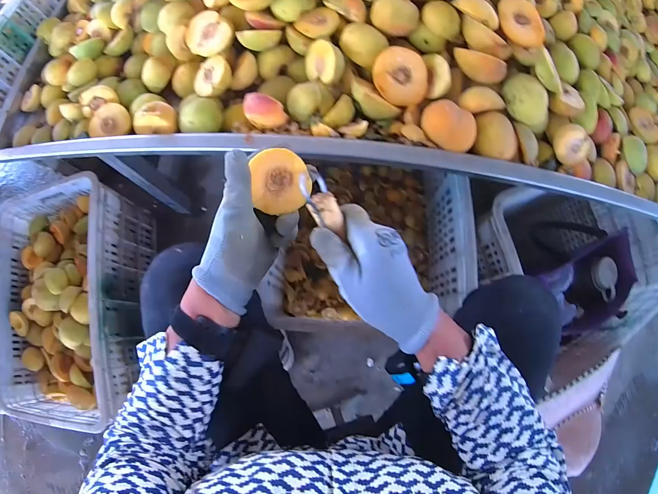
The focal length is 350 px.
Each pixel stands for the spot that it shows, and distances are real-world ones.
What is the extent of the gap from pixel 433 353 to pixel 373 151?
0.220 metres

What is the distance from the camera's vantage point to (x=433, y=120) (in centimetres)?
37.6

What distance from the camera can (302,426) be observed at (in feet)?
1.536

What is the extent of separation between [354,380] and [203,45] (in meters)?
0.687

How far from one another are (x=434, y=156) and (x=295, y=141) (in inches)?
6.30

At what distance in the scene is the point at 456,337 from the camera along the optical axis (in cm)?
28.1

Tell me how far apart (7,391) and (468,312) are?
89.2 cm

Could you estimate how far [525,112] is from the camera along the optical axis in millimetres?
368

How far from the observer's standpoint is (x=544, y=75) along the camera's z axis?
0.341 m

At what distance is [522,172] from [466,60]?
14.7 centimetres

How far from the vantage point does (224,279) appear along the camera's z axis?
0.975ft

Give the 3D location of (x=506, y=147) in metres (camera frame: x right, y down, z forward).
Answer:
(0.225, -0.118, 0.382)

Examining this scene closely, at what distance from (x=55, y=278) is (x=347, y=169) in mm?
683

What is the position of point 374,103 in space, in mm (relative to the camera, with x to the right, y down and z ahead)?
(58, -161, 378)

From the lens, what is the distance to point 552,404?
0.479 m

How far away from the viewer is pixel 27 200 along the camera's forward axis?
57.7 cm

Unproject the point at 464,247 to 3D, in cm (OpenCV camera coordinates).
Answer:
(22.1, 0.0, 53.8)

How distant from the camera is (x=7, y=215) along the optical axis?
57.8 centimetres
